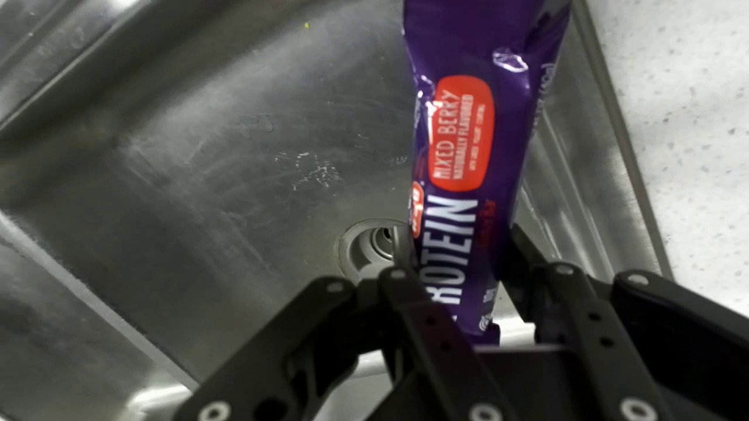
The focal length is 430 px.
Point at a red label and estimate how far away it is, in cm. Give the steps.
Location: (461, 110)
Edge pixels: (460, 191), (462, 75)
Span in the image = √((462 − 460)² + (191 − 75)²) = 116 px
Physical span ≈ 3.5 cm
Distance from the camera = focal length × physical span ÷ span in the image = 430 × 3.5 ÷ 116 = 13.0 cm
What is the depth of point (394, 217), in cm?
41.6
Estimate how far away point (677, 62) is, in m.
0.174
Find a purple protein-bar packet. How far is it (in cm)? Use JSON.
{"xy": [482, 42], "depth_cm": 11.3}
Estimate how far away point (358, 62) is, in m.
0.331
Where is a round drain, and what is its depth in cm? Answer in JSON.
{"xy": [365, 247], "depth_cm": 47.7}
